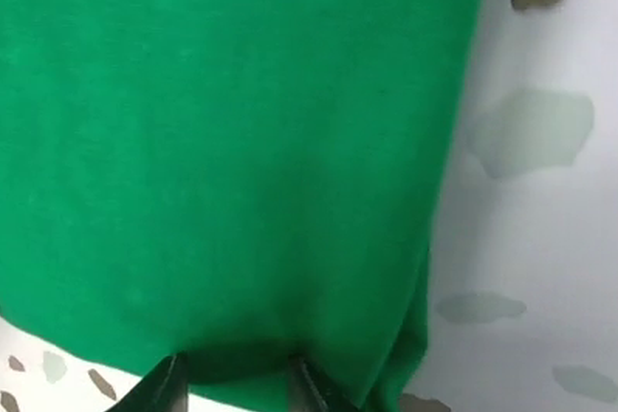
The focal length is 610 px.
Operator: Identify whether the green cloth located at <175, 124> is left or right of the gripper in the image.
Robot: Left
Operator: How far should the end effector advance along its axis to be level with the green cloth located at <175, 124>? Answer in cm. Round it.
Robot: 2 centimeters
